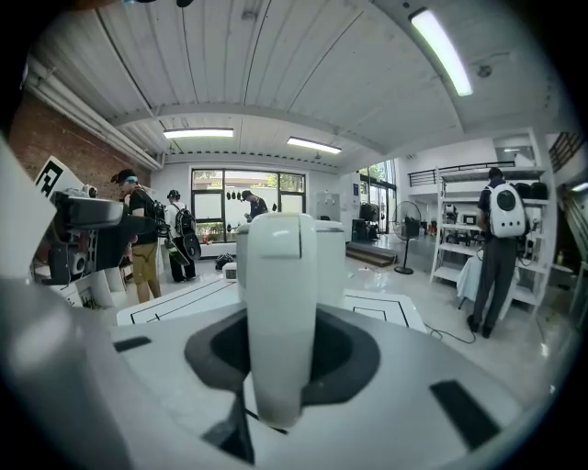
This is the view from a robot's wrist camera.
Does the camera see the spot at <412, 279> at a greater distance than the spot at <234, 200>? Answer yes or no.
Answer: no
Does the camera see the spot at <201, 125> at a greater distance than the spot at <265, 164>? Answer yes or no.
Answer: no
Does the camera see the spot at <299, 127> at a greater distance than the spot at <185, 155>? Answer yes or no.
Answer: no
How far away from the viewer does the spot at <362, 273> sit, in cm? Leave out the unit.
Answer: 246
